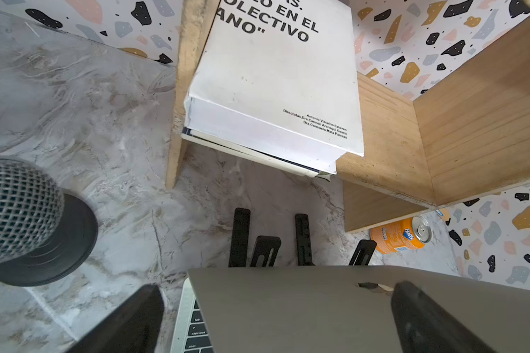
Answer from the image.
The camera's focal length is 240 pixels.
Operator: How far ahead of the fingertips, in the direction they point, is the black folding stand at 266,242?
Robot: Looks like 13.7 centimetres.
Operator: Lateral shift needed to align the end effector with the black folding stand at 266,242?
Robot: That's 1.4 centimetres left.
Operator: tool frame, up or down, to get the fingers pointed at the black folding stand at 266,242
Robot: It's down.
